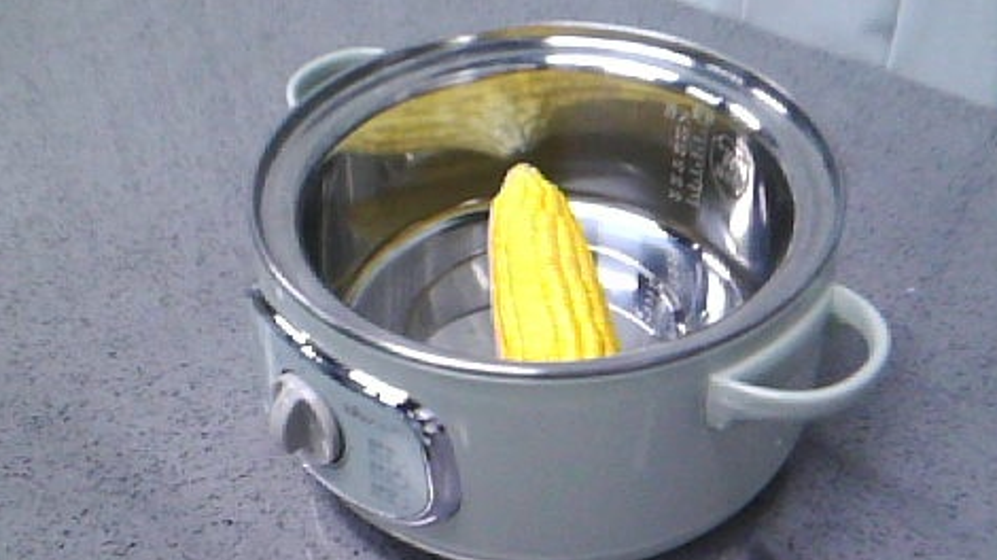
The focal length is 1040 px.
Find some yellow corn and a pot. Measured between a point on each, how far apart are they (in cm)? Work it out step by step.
Yellow corn: at (544, 276), depth ≈ 43.9 cm
Pot: at (571, 455), depth ≈ 36.3 cm
Offset across the image ≈ 6.9 cm
Depth offset = 43.9 − 36.3 = 7.6 cm
Total distance = √(offset across the image² + depth offset²) = √(6.9² + 7.6²) = 10.3 cm
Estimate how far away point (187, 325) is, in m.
0.562
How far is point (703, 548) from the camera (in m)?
0.451
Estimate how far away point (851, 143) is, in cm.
66.1
